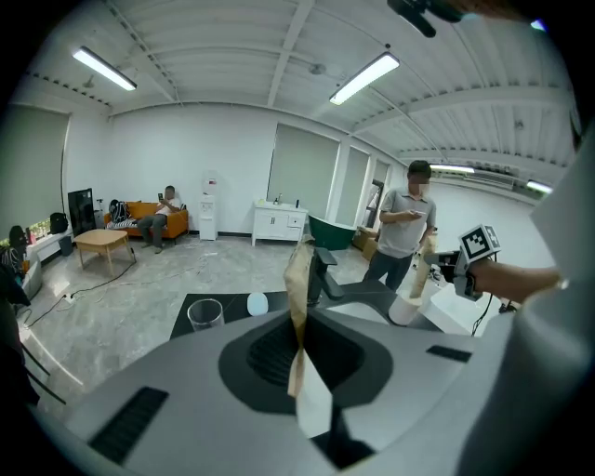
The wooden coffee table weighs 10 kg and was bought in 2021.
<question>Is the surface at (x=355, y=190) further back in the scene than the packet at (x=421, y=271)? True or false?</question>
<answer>True.</answer>
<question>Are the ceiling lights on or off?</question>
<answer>The ceiling lights are on.</answer>
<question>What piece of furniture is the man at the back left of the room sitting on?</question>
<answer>An orange sofa</answer>
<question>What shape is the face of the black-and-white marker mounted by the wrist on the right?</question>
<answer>Square</answer>
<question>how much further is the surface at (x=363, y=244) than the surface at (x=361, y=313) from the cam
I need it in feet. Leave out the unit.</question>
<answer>9.6</answer>
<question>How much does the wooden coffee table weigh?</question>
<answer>The wooden coffee table weighs 10 kg.</answer>
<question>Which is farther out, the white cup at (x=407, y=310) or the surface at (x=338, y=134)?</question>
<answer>surface at (x=338, y=134)</answer>
